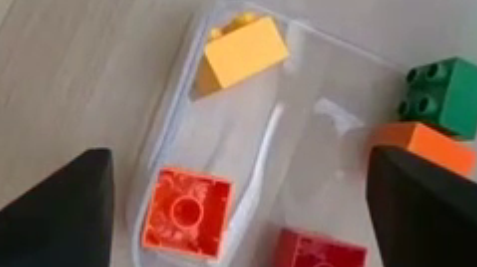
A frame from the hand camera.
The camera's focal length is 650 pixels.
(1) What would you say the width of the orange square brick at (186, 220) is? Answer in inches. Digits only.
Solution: 1.2
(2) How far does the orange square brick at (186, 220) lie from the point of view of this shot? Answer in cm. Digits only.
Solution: 25.8
